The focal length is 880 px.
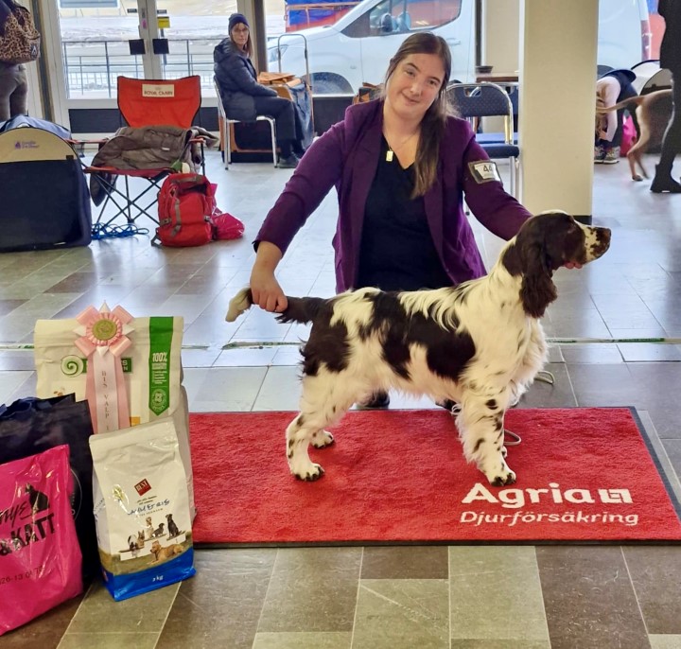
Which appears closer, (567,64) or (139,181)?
(567,64)

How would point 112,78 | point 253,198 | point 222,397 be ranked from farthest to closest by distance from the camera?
point 112,78 → point 253,198 → point 222,397

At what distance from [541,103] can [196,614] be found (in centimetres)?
431

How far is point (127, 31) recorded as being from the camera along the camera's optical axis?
1073cm

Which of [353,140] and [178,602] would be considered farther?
[353,140]

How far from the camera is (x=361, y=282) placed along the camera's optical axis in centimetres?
296

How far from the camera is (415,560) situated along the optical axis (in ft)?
6.66

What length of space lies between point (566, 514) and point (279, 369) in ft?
4.68

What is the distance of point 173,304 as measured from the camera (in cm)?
430

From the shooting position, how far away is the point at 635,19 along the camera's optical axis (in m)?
9.23

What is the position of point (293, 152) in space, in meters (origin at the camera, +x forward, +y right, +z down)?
(8.90, -0.47, -1.74)

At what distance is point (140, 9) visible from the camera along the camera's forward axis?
10.3 meters

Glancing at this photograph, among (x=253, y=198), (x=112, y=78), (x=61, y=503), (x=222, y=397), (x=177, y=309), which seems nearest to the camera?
(x=61, y=503)

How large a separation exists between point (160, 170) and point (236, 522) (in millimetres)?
3902

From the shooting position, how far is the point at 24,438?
6.08ft

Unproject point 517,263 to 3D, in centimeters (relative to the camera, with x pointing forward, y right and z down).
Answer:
(223, 45, -15)

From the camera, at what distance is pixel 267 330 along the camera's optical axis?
3.81m

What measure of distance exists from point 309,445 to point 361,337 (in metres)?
0.42

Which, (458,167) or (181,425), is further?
(458,167)

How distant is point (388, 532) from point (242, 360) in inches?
56.7

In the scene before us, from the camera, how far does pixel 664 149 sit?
662 cm

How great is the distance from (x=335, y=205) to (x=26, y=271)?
8.95ft

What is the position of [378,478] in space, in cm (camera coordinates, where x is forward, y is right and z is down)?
(241, 10, 42)
